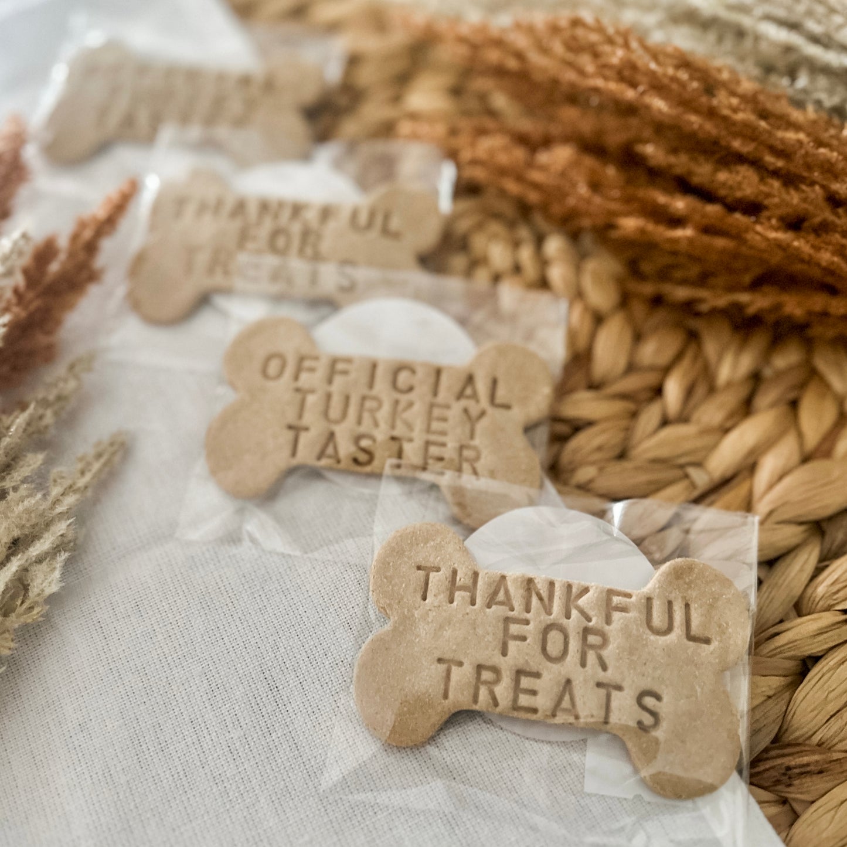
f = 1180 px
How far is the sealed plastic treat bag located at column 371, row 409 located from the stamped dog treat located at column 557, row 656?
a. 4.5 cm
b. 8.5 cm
b.
